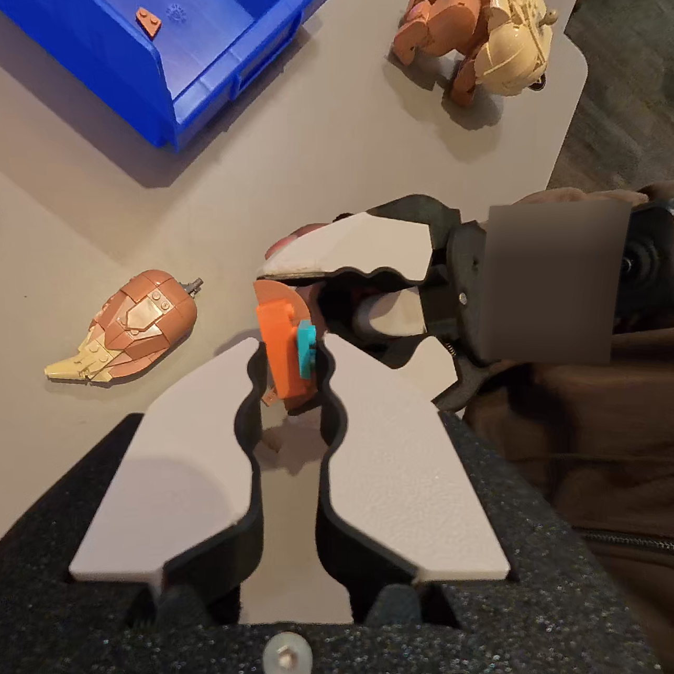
(1) camera to the point at [557, 444] distance pls
Solution: about 364 mm
(2) I'd like to know which is nearer the camera: the smaller sub-build @ [136, 332] or the grey table @ [278, 152].
Solution: the smaller sub-build
(3) Distance of the blue bin @ [114, 22] relative to the grey table @ [278, 152]?
Solution: about 152 mm
(4) What's the camera depth reading for the blue bin @ [114, 22]?
Solution: about 208 mm
